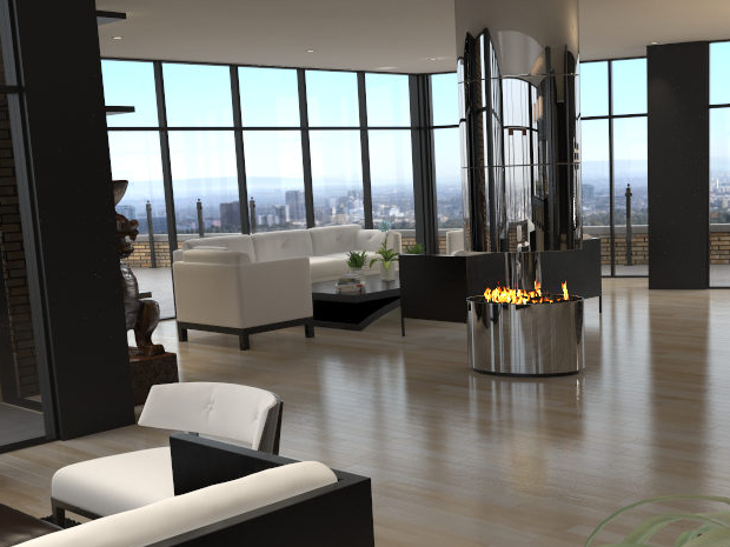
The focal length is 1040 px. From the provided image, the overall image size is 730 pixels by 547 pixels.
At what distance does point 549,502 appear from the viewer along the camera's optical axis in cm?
453

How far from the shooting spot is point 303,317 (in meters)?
9.55

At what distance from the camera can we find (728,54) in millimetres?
11337

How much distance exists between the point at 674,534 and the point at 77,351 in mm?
3728

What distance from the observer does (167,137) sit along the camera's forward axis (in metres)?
11.4

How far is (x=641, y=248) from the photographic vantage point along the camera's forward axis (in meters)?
13.1

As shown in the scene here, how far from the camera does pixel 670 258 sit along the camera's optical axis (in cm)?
1170

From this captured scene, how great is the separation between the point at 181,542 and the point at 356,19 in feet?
23.6

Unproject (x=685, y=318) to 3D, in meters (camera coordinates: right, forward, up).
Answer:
(3.01, 9.59, -0.42)

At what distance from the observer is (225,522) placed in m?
2.27

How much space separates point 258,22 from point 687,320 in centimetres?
463

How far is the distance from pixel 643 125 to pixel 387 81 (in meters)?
3.32

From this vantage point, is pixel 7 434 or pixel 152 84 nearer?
pixel 7 434

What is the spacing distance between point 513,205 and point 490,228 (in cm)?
25

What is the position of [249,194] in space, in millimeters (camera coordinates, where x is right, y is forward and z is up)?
(-1327, 12200, 898)

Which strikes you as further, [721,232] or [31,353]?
[721,232]

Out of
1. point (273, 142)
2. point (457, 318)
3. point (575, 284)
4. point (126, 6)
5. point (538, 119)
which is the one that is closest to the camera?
point (538, 119)

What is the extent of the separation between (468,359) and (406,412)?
1.77 metres

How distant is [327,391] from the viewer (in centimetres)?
721

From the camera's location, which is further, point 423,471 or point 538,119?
point 538,119

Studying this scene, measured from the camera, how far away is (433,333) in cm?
949

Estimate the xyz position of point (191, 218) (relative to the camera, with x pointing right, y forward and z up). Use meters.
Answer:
(-1.90, 11.67, 0.60)

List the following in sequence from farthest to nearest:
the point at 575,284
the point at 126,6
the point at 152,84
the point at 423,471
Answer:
the point at 152,84 → the point at 575,284 → the point at 126,6 → the point at 423,471
